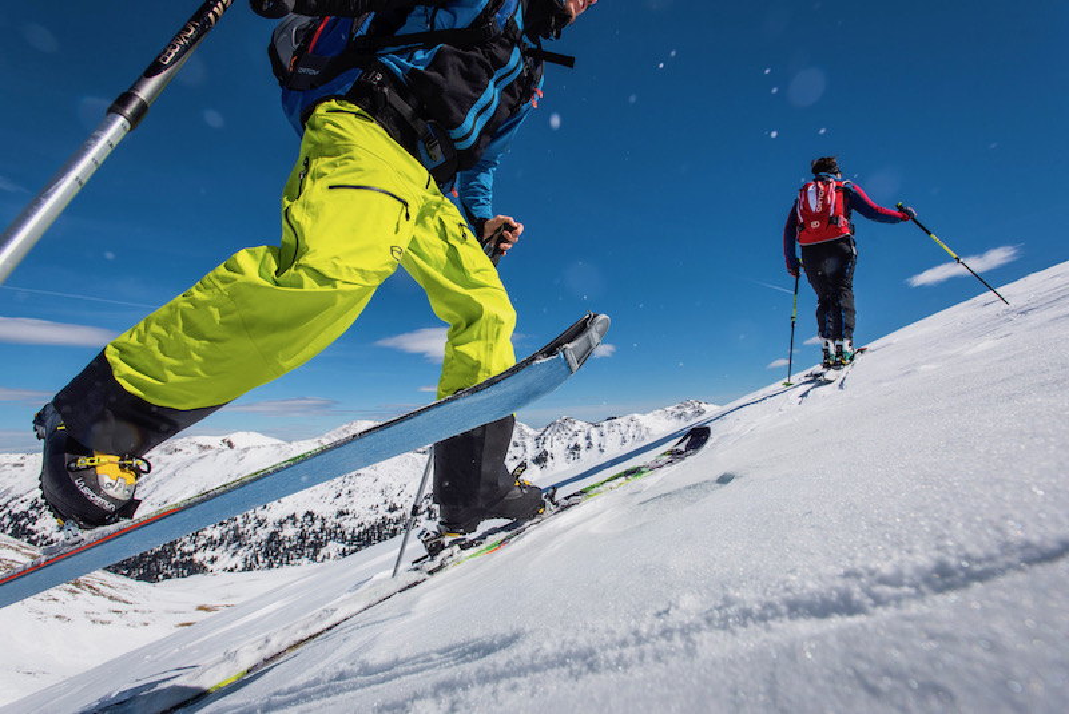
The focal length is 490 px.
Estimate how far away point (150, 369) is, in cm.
109.8
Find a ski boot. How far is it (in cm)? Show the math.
Location: (84, 476)
Edges: (34, 428), (127, 518)
Size in pixels = sqrt((127 - 34)**2 + (518 - 428)**2) = 129 px
Actual size ~ 29.7 cm
Distance from the camera = focal length * actual size / size in pixels = 490 * 29.7 / 129 = 112.8 cm
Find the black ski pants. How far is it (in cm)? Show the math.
Location: (833, 285)
Edges: (829, 241), (837, 338)
Size in pixels = sqrt((837 - 829)**2 + (338 - 241)**2) = 97 px
Actual size ~ 72.0 cm
Distance from the camera = focal length * actual size / size in pixels = 490 * 72.0 / 97 = 363.7 cm
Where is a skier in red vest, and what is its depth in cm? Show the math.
Location: (831, 250)
Edges: (829, 157), (834, 368)
Size in pixels = sqrt((834 - 829)**2 + (368 - 157)**2) = 211 px
Actual size ~ 156.7 cm
Distance from the camera = focal length * actual size / size in pixels = 490 * 156.7 / 211 = 363.9 cm
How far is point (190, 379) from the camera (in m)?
1.111
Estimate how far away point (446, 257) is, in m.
1.559
